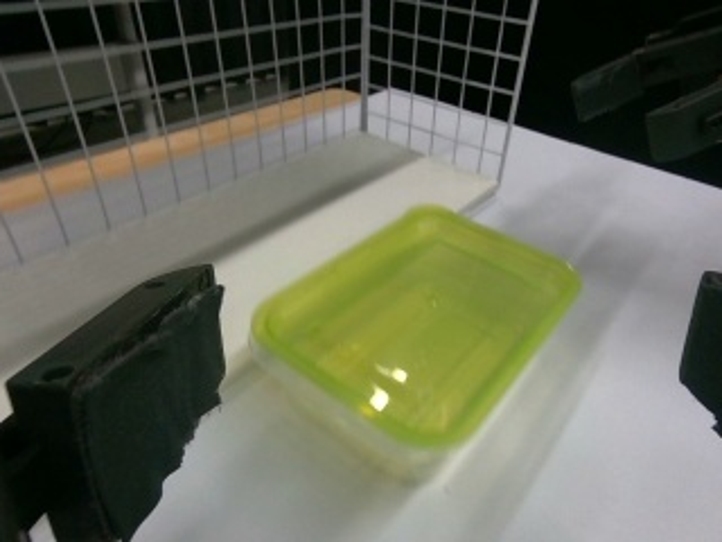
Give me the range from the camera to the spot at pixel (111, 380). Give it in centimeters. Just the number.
6.4
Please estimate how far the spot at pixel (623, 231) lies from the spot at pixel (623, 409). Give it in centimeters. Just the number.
19.5
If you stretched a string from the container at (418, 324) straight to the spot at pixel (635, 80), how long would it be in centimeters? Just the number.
18.9
